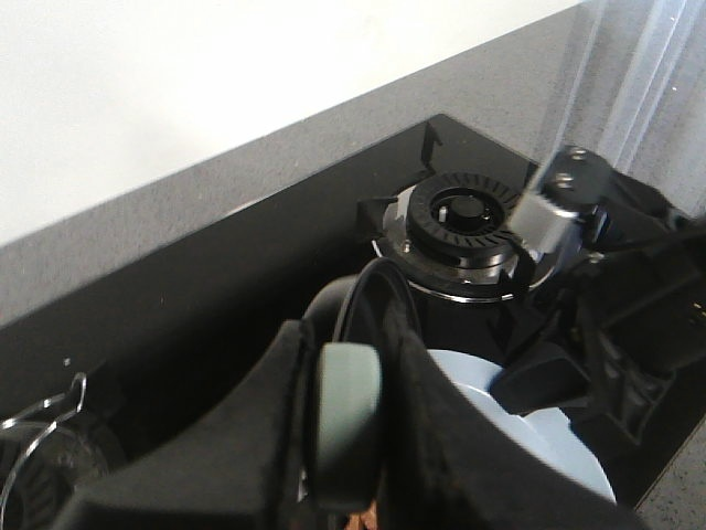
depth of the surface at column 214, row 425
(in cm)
about 7.7 centimeters
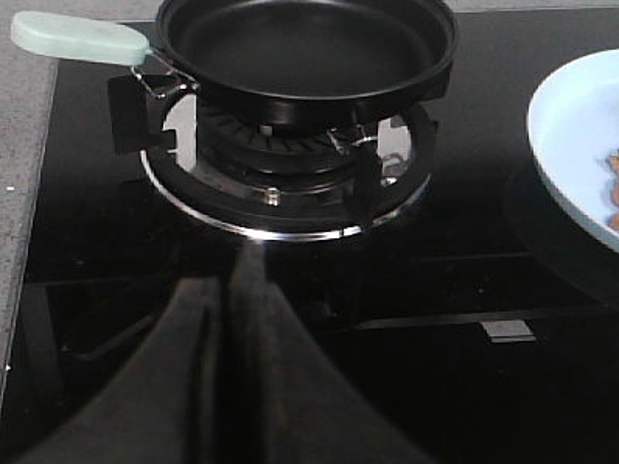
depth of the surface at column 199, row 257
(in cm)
about 39.3 centimeters
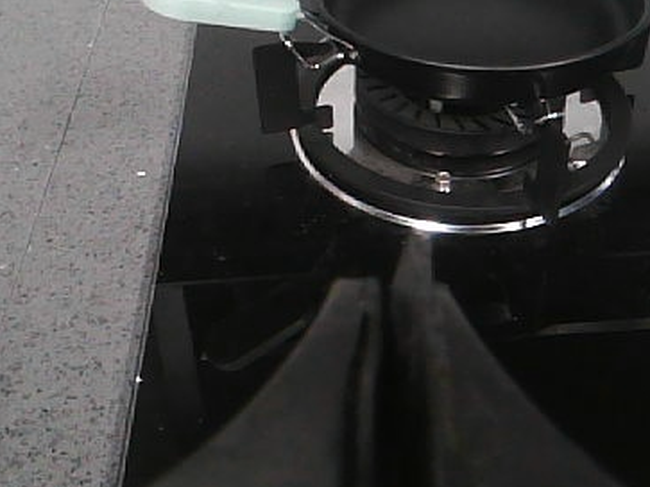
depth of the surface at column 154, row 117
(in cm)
about 48.2 centimeters
